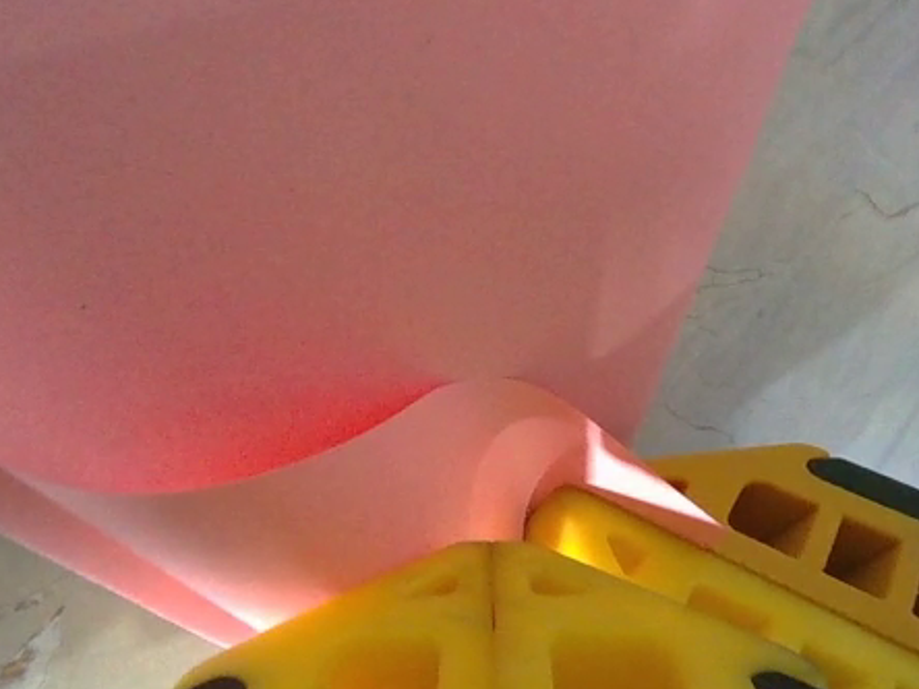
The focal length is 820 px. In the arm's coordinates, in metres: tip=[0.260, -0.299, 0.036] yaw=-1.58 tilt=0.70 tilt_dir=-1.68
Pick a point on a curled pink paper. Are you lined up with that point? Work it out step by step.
Curled pink paper: pixel (311, 92)
Spot straight below the gripper: (435, 533)
Gap right in the image: about -0.008 m
Gap up in the image: about 0.055 m
Image right, in the arm's axes = (cos(yaw), sin(yaw)) = (cos(-1.58), sin(-1.58)) = (-0.009, -1.000)
Image up, in the arm's axes = (-sin(yaw), cos(yaw)) = (1.000, -0.009)
Move = gap right * image right + gap up * image up = -0.008 * (-0.009, -1.000) + 0.055 * (1.000, -0.009) = (0.055, 0.008) m
New position = tip + move = (0.260, -0.299) + (0.055, 0.008) = (0.315, -0.291) m
Distance to move = sqrt(0.055^2 + 0.008^2) = 0.056 m
Lined up (within 0.02 m)? 0.056 >= 0.02, so no
